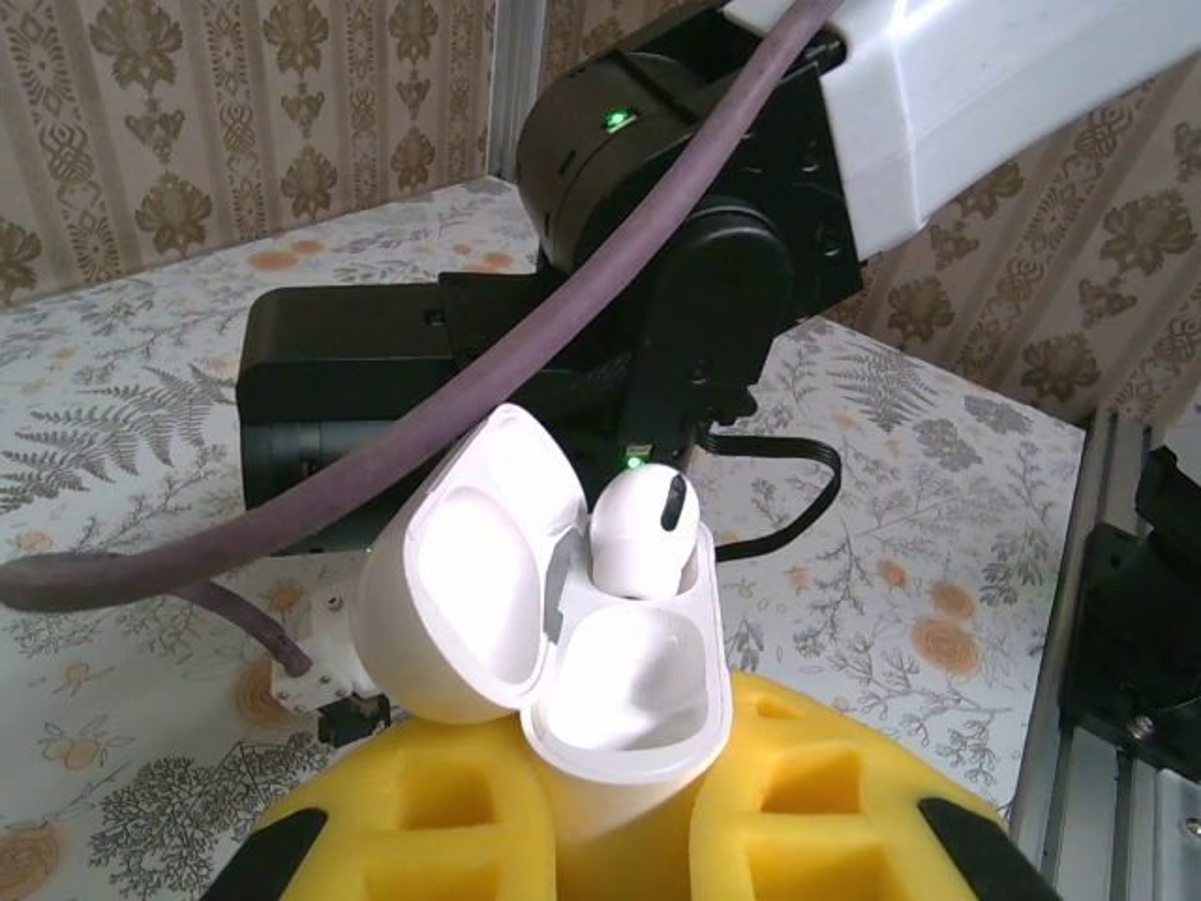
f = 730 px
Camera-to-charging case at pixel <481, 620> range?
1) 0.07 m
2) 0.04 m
1) 0.07 m
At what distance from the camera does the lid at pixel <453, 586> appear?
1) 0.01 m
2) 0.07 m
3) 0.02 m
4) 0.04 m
2) 0.07 m
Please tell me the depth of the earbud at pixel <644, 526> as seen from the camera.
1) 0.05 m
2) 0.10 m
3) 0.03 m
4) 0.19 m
2) 0.10 m
